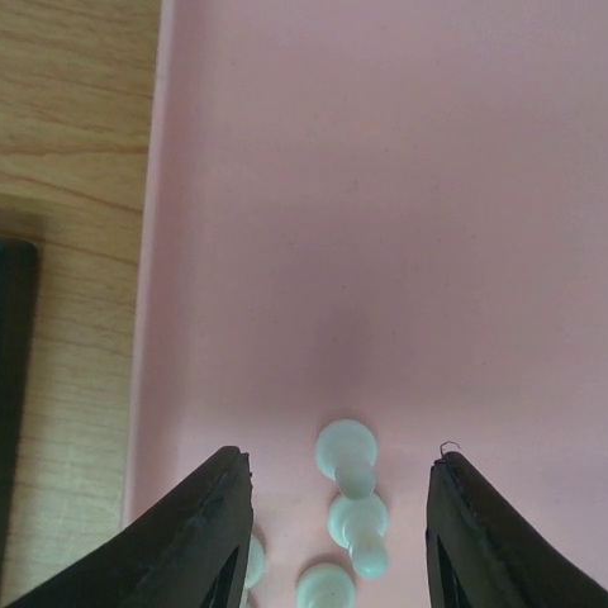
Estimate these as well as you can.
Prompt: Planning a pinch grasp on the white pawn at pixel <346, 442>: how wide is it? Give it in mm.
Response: Approx. 15 mm.

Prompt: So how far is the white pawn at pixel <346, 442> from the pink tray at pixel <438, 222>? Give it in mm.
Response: Approx. 60 mm.

